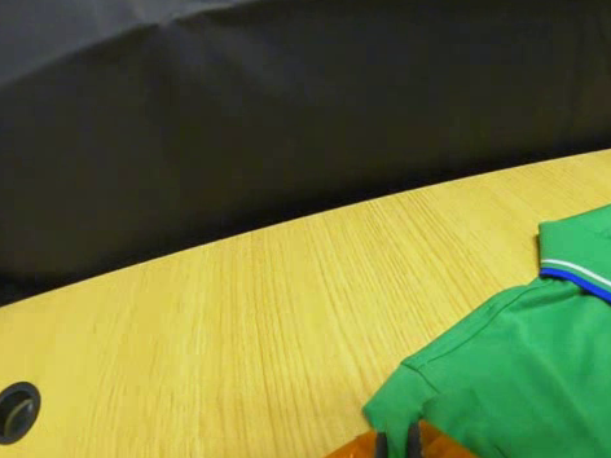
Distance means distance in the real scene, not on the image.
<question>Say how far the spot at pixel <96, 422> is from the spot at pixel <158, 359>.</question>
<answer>about 0.055 m</answer>
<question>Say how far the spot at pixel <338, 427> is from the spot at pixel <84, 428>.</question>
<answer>about 0.139 m</answer>
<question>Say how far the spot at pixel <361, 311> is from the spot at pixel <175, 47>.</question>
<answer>about 0.219 m</answer>
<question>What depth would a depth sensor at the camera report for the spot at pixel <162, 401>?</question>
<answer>about 0.181 m</answer>
